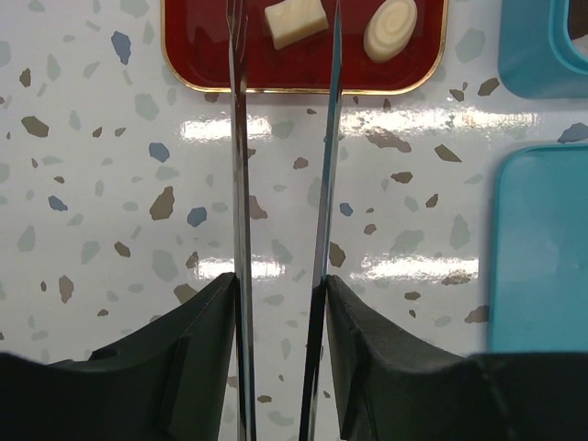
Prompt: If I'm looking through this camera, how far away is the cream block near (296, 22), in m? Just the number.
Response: 0.210

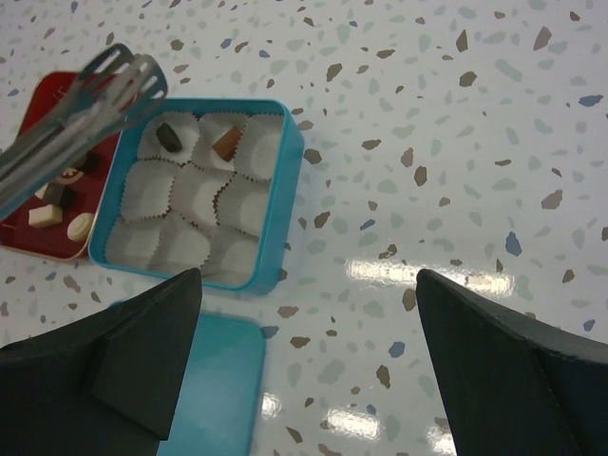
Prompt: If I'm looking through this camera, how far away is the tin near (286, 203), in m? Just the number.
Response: 0.364

